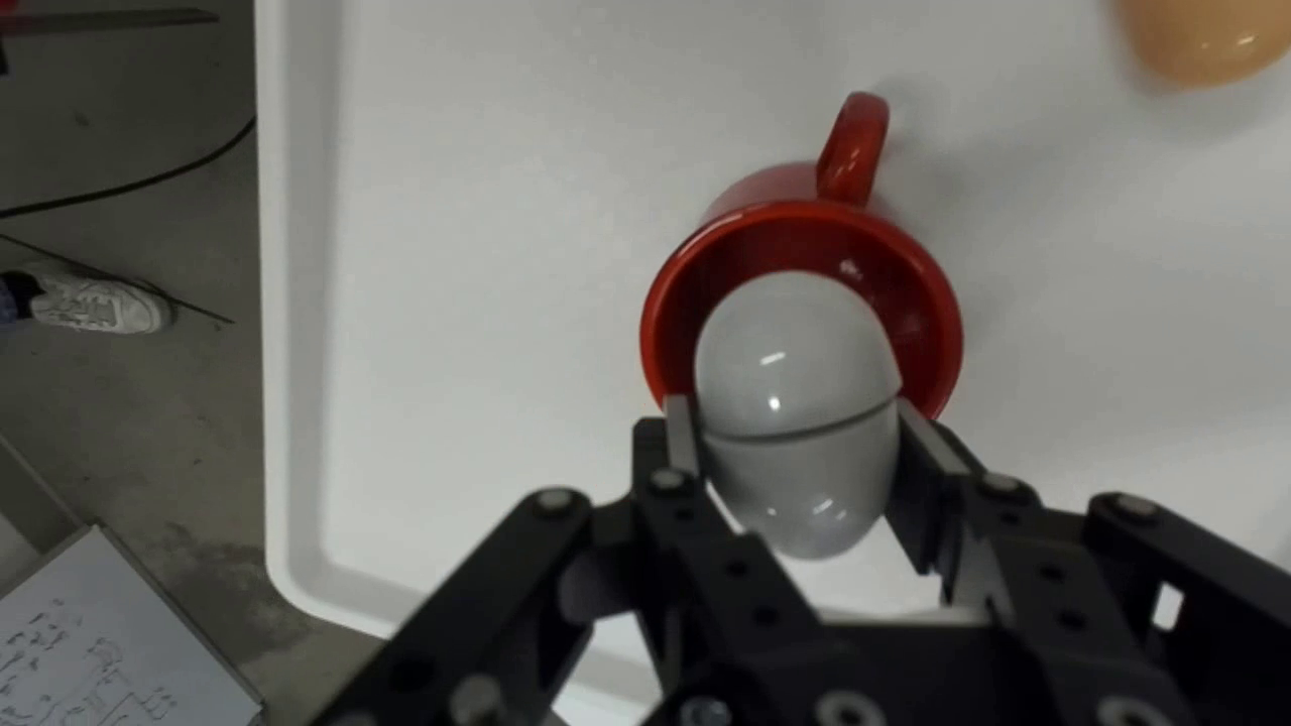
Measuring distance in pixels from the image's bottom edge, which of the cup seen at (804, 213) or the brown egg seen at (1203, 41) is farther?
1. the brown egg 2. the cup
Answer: 1
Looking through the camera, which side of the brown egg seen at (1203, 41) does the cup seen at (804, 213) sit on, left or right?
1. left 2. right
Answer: 1
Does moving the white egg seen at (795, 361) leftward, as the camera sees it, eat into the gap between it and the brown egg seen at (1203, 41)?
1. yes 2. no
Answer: 2
